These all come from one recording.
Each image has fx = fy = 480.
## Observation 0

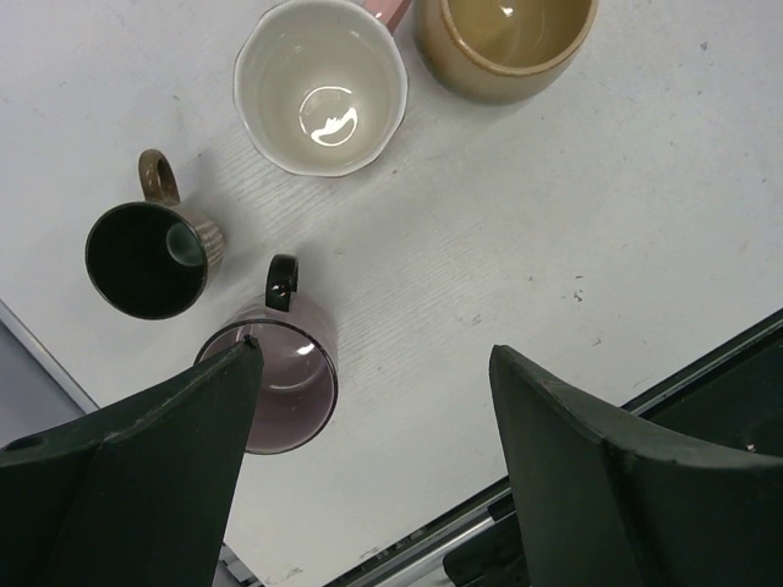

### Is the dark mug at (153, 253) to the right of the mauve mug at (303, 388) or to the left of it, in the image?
left

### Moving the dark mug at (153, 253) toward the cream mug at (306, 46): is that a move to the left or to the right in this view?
right

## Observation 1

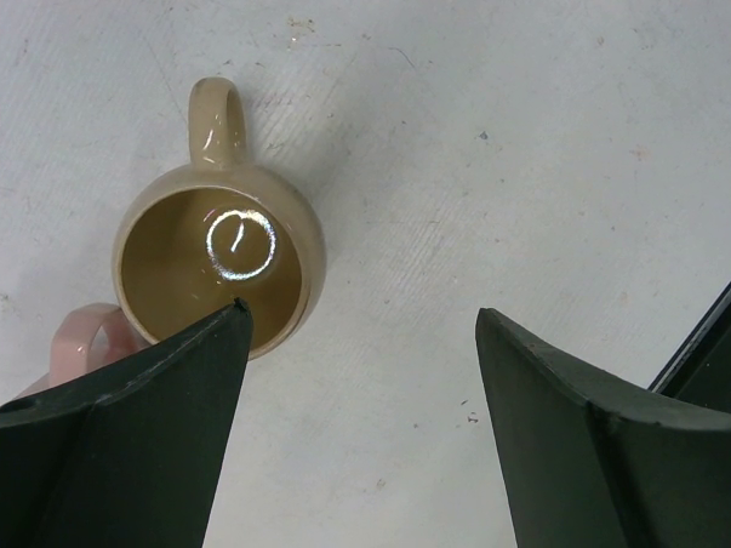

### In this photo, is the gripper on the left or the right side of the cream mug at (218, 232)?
right

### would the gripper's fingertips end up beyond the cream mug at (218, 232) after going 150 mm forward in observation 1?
yes

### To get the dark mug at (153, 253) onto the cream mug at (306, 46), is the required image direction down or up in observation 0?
up

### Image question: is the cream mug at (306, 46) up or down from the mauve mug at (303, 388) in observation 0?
up

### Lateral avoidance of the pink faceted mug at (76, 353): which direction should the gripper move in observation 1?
right

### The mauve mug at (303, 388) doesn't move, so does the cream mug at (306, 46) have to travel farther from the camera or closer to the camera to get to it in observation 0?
farther

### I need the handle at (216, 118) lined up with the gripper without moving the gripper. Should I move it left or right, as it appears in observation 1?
right

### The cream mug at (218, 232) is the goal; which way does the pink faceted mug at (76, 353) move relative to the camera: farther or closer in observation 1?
farther

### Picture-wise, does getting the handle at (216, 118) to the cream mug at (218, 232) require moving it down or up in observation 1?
down

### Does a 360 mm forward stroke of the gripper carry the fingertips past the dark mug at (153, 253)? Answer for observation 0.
yes

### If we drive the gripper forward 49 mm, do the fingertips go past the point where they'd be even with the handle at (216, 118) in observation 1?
no

